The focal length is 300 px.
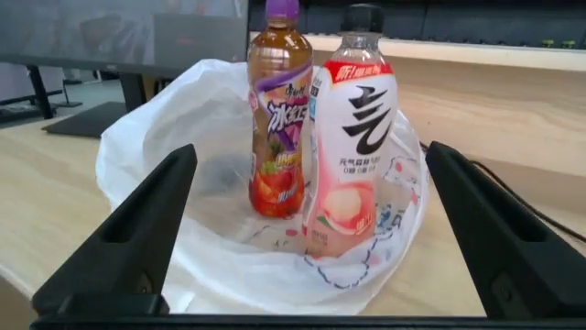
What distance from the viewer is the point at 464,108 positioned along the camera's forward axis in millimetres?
502

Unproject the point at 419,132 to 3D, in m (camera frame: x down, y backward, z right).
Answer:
(-0.061, -0.548, 0.233)

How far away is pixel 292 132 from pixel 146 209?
228 mm

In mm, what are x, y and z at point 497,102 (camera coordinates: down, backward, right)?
(-103, -479, 330)

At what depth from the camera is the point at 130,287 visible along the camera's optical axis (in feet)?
0.229

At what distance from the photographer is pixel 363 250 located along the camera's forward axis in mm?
259

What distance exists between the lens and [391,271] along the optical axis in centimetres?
26.7

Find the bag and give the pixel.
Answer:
(157, 146)

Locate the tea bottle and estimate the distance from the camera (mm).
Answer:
[277,128], 298 mm

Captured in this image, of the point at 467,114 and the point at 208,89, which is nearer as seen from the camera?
the point at 208,89

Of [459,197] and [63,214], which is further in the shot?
[63,214]

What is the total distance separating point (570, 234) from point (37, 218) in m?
0.607

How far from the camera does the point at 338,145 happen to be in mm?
226

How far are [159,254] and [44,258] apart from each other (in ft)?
0.909

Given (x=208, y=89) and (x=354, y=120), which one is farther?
(x=208, y=89)

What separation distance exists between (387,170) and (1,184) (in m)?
0.488

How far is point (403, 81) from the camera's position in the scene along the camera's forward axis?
520 mm

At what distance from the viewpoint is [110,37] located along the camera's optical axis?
0.527 m

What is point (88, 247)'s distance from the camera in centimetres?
7.2
